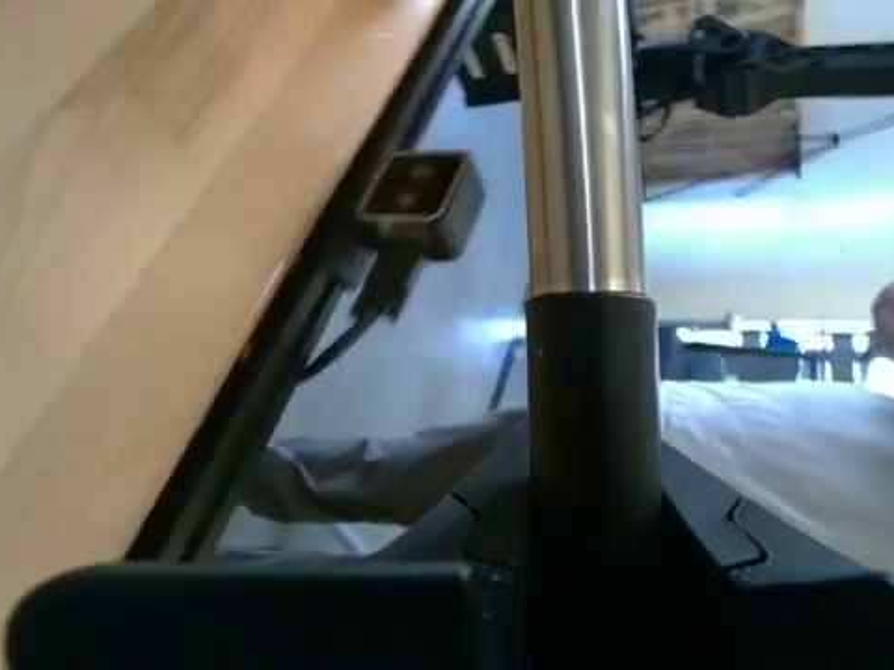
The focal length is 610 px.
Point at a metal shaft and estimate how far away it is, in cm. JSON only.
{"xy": [572, 30], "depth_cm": 9.6}
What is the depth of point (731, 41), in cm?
65.4
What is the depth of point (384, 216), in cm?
27.0
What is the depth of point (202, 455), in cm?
22.0
